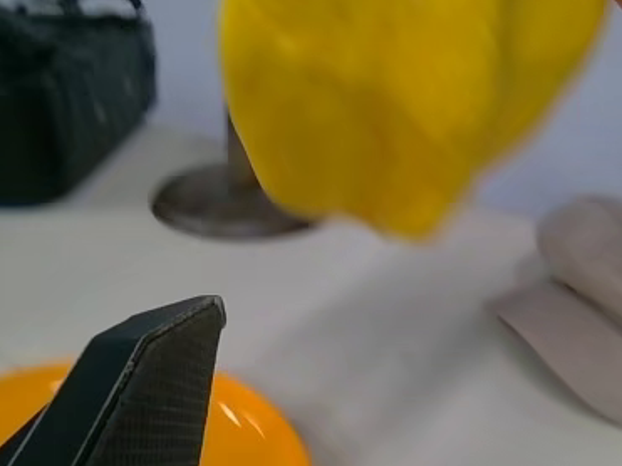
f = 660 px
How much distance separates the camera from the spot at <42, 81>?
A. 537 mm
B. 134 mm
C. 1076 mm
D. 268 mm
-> A
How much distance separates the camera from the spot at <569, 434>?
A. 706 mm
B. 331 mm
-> B
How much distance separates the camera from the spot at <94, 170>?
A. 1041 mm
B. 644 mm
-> B
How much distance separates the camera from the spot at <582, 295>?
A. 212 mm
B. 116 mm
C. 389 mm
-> C
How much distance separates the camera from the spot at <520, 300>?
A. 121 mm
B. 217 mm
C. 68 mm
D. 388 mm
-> D
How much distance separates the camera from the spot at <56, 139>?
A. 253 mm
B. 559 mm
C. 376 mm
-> B
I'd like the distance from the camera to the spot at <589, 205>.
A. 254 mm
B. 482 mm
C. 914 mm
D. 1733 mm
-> B
